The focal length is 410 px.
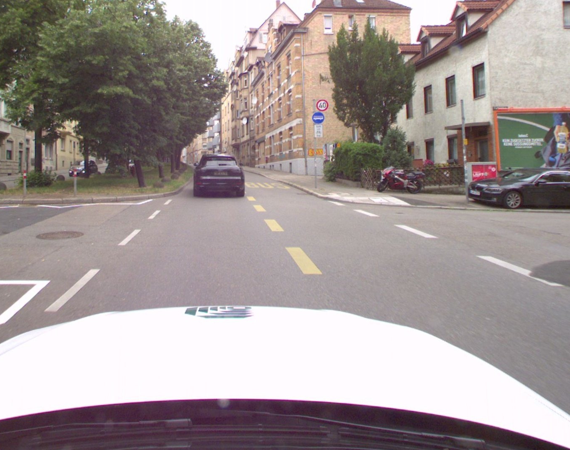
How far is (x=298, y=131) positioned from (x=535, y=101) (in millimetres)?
16776

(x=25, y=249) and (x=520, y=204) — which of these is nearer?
(x=25, y=249)

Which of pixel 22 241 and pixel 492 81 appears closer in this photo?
pixel 22 241

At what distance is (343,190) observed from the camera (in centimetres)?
1869

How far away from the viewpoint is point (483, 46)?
1968 centimetres

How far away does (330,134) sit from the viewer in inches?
1333

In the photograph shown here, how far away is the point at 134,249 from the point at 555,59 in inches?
836

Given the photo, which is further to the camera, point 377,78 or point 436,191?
point 377,78

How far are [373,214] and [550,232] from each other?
3.70 m

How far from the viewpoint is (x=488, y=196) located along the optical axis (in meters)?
15.7

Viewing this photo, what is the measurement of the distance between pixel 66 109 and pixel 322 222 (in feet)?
42.9

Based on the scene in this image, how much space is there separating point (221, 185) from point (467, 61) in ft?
47.8

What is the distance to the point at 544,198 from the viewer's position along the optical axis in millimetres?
15565

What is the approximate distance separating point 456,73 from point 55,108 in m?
19.5

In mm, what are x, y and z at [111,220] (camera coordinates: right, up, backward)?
(-4102, 49, -9180)

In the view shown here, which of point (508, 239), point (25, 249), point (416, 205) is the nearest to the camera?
point (25, 249)

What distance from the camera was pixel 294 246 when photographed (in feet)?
23.0

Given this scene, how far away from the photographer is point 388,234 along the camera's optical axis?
8761 mm

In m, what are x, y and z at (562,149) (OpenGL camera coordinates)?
(12.02, 3.50, -20.26)

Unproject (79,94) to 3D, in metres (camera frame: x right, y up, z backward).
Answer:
(-8.04, 4.91, -14.22)

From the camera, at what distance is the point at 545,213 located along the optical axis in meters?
13.8

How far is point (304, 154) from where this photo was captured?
1318 inches

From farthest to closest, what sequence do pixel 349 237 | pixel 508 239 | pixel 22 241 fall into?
1. pixel 508 239
2. pixel 349 237
3. pixel 22 241
